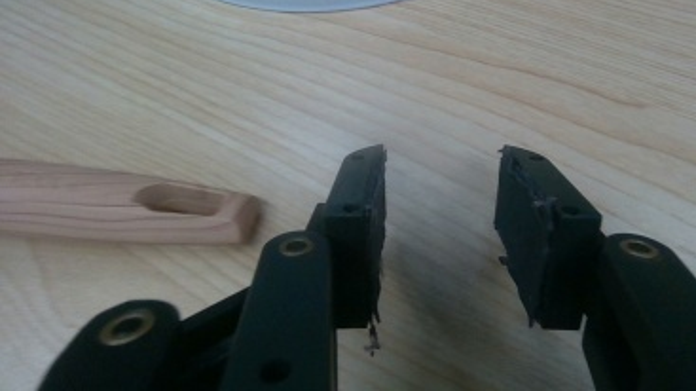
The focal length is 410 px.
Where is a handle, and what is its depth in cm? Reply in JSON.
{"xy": [65, 202], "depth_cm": 11.0}
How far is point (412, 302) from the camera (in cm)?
10.9
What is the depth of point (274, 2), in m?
0.169
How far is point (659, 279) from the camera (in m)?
0.061
